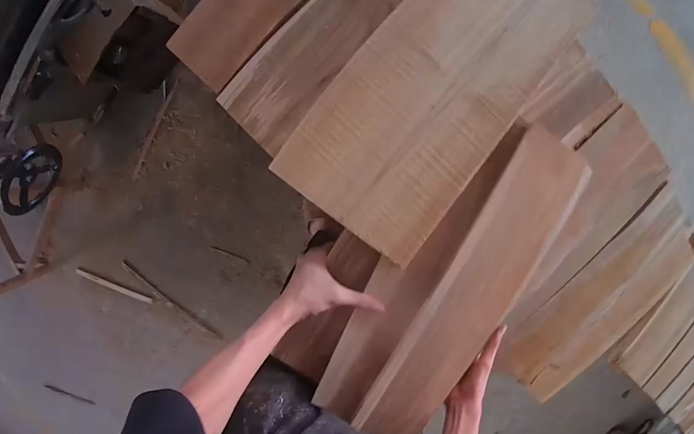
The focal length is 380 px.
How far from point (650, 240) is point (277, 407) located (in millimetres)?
767

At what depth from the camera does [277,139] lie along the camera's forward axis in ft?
1.82

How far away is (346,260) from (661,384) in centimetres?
121.2

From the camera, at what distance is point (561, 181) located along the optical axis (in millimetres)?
477

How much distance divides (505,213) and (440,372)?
24.5 centimetres

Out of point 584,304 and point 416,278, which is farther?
point 584,304

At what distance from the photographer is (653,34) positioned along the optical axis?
3.083 ft

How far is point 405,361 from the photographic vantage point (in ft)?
1.61

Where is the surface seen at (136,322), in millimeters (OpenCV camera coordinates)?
(-918, 420, 1389)

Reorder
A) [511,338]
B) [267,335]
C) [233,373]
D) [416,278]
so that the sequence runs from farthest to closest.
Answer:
[511,338] → [416,278] → [267,335] → [233,373]

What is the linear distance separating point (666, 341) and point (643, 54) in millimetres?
1038

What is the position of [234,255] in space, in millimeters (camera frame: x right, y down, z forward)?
(-397, 128, 1281)

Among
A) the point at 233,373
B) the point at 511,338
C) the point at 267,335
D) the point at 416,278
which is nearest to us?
the point at 233,373

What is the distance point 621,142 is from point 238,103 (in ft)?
2.20

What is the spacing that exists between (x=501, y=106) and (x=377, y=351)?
388mm

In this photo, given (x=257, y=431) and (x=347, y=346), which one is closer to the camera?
(x=257, y=431)

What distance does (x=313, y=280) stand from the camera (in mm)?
511

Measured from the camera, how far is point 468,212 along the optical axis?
0.52 metres

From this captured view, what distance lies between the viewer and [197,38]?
0.53m

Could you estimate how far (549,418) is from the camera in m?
1.29

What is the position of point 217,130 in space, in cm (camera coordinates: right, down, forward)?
(-45.6, -30.1, 123.6)

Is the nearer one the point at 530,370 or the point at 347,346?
the point at 347,346

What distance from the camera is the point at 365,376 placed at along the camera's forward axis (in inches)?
20.59
